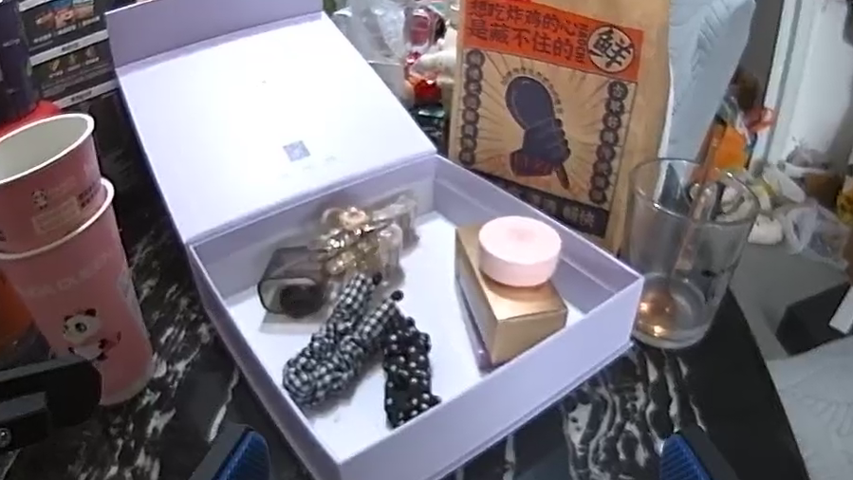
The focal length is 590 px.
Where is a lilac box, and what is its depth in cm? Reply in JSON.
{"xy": [264, 120], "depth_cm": 45.1}
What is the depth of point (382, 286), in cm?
43.1
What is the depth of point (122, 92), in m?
0.43
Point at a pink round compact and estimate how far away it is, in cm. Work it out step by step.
Pixel: (516, 249)
Endpoints: (479, 251), (560, 251)
Apparent span = 560 - 479 = 81 px
Actual span ≈ 4.7 cm
Distance from the camera = focal length * actual span / apparent span = 590 * 4.7 / 81 = 34.2 cm
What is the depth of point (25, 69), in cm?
34.0
